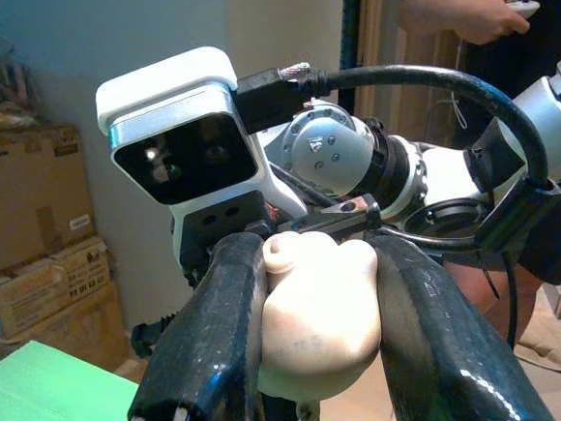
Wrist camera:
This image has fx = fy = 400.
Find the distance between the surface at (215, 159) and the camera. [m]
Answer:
Close to 0.138 meters.
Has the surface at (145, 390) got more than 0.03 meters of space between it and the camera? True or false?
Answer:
true
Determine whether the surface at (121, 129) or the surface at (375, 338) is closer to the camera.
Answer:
Pretty sure it's the surface at (375, 338).
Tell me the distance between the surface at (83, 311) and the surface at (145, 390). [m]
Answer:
Somewhere around 1.155 meters.
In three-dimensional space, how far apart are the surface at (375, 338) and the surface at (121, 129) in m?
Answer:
Roughly 0.101 meters in a straight line.
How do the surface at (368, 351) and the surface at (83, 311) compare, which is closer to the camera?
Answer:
The nearer one is the surface at (368, 351).
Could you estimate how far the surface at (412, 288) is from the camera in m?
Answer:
It's about 0.071 meters away.
